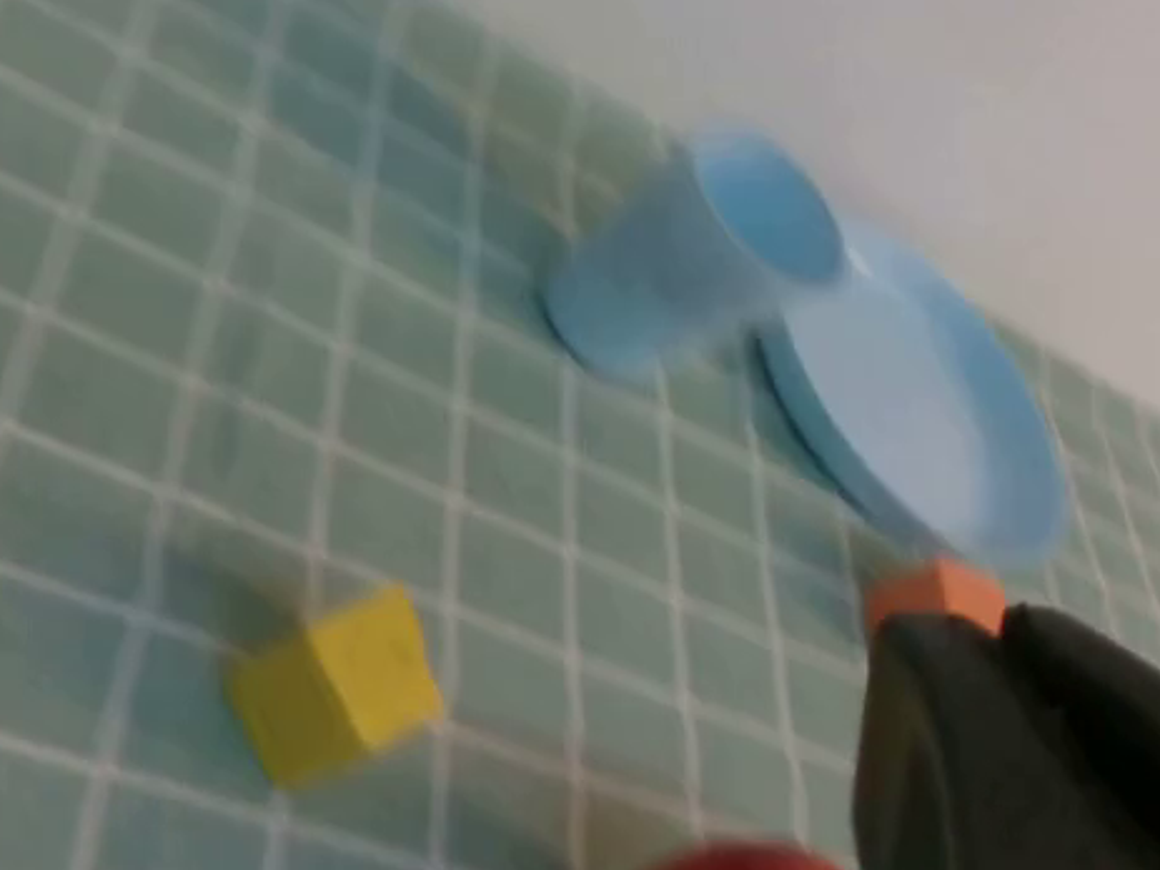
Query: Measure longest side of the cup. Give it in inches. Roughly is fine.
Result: 4 inches
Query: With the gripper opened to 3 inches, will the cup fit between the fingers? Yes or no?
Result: Yes
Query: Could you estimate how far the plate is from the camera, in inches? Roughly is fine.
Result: 27 inches
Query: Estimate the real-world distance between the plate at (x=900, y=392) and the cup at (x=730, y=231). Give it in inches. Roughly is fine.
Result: 9 inches
